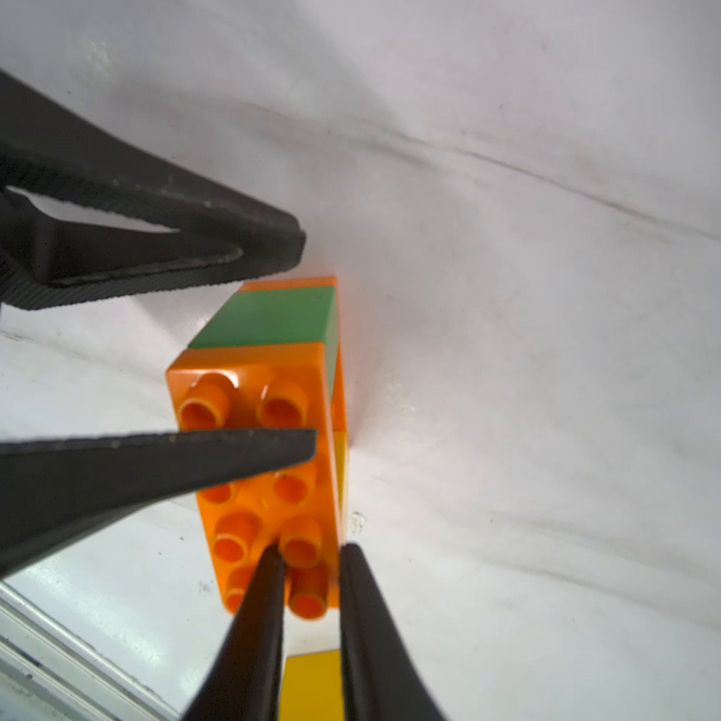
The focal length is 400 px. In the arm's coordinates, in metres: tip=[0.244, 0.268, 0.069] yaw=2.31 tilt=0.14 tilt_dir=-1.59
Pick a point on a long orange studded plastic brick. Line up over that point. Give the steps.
Long orange studded plastic brick: at (271, 399)
Where the gripper would land: (313, 575)
Offset right in the image ≈ -0.008 m
Offset up in the image ≈ 0.046 m
Image right, in the arm's axes = (cos(yaw), sin(yaw)) = (cos(2.31), sin(2.31)) = (-0.674, 0.739)
Image up, in the arm's axes = (-sin(yaw), cos(yaw)) = (-0.739, -0.674)
Move = offset right · image right + offset up · image up = -0.008 · (-0.674, 0.739) + 0.046 · (-0.739, -0.674) = (-0.029, -0.037) m
Target = tip + move = (0.244, 0.268) + (-0.029, -0.037) = (0.215, 0.231) m
Distance to move = √((-0.029)² + (-0.037)²) = 0.047 m
Lined up to begin with (within 0.02 m)? 0.047 ≥ 0.02, so no
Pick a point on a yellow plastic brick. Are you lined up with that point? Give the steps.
Yellow plastic brick: at (313, 687)
Where the gripper would land: (313, 575)
Offset right in the image ≈ -0.005 m
Offset up in the image ≈ -0.126 m
Image right, in the arm's axes = (cos(yaw), sin(yaw)) = (cos(2.31), sin(2.31)) = (-0.674, 0.739)
Image up, in the arm's axes = (-sin(yaw), cos(yaw)) = (-0.739, -0.674)
Move = offset right · image right + offset up · image up = -0.005 · (-0.674, 0.739) + (-0.126) · (-0.739, -0.674) = (0.096, 0.081) m
Target = tip + move = (0.244, 0.268) + (0.096, 0.081) = (0.340, 0.349) m
Distance to move = √(0.096² + 0.081²) = 0.126 m
Lined up (within 0.02 m)? 0.126 ≥ 0.02, so no
